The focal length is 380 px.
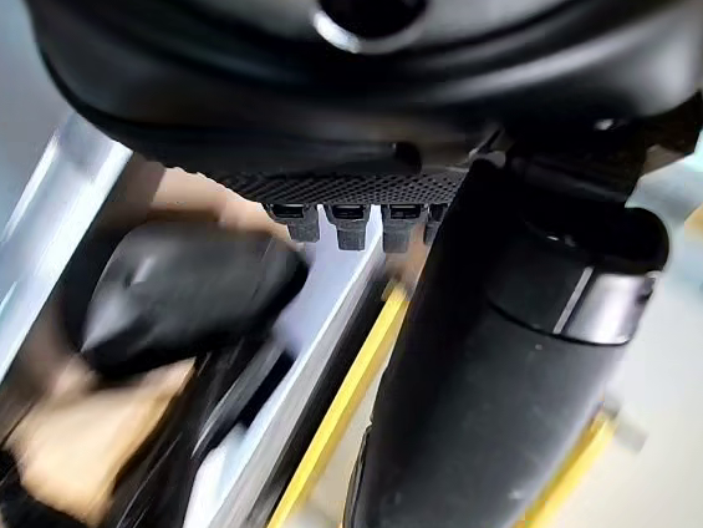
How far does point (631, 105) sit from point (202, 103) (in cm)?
6.6

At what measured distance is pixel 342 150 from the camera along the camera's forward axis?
68 millimetres

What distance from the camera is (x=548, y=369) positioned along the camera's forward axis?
6.8cm

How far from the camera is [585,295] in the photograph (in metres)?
0.060

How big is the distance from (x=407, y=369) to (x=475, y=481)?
0.028 m

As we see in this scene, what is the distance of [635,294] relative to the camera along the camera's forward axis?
0.197 ft

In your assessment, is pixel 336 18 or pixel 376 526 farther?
pixel 376 526

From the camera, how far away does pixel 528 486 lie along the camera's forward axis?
7.6 cm

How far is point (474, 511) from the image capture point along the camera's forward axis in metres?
0.080

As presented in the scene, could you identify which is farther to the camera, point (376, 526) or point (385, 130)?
point (376, 526)

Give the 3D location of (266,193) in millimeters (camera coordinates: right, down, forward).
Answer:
(-21, -18, 99)

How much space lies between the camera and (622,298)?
0.060 metres

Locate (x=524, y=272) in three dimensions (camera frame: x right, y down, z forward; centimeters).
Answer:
(3.0, 0.1, 6.4)

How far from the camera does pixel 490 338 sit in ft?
0.228

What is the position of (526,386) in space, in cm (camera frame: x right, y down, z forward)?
(3.4, 2.4, 7.0)

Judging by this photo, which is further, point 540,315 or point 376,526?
point 376,526

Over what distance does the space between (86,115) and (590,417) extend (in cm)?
11.1

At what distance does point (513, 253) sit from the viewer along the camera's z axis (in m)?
0.064

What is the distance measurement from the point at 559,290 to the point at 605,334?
13 mm

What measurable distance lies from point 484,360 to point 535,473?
1.11 inches

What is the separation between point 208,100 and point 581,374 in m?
0.081
